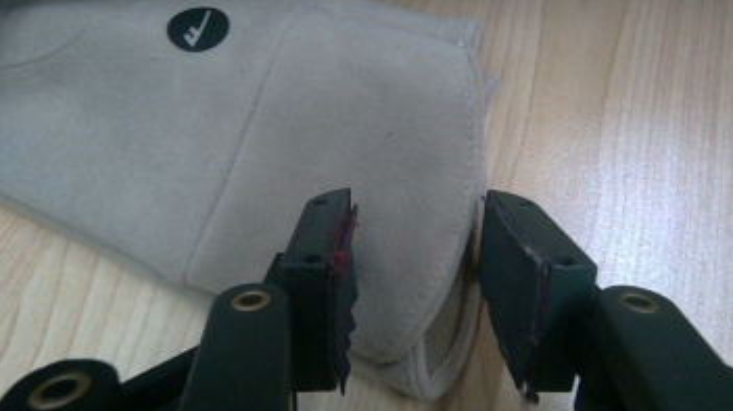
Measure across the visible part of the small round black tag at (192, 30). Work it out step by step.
Physical size ≈ 1.8 cm
Edges: (167, 33), (228, 26)
Apparent size = √((228 − 167)² + (33 − 26)²) = 61 px
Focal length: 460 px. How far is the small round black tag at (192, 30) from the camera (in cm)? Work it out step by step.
Depth = focal length × physical size / apparent size = 460 × 1.8 / 61 = 13.6 cm
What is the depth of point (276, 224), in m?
0.104
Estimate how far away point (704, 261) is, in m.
0.107
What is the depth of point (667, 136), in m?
0.119
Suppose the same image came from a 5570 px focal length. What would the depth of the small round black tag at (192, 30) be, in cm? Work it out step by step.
Depth = focal length × physical size / apparent size = 5570 × 1.8 / 61 = 164.4 cm
